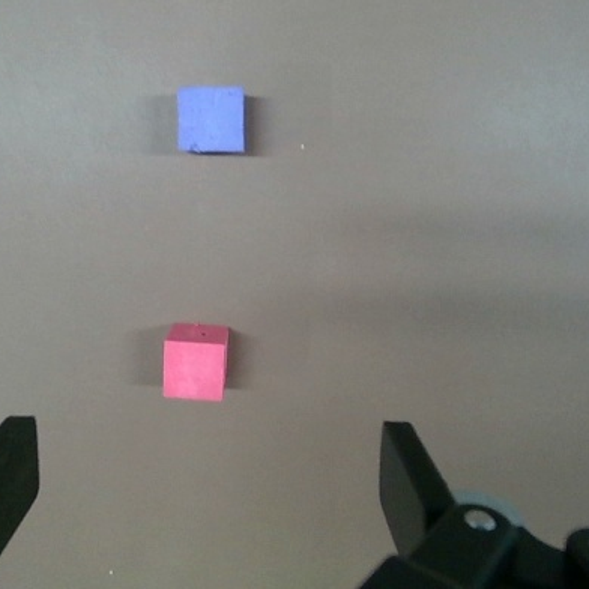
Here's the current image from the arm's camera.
Distance the end effector must still advance to draw level with the purple-blue block @ (209,108)?
Approx. 38.8 cm.
The purple-blue block @ (209,108): how far above or below the gripper axis, as the wrist camera sees it?
Move 14.5 cm up.
How far does the pinkish-red block @ (197,347) lie from the point of view of this shot?
The pinkish-red block @ (197,347) sits about 56.8 cm away.
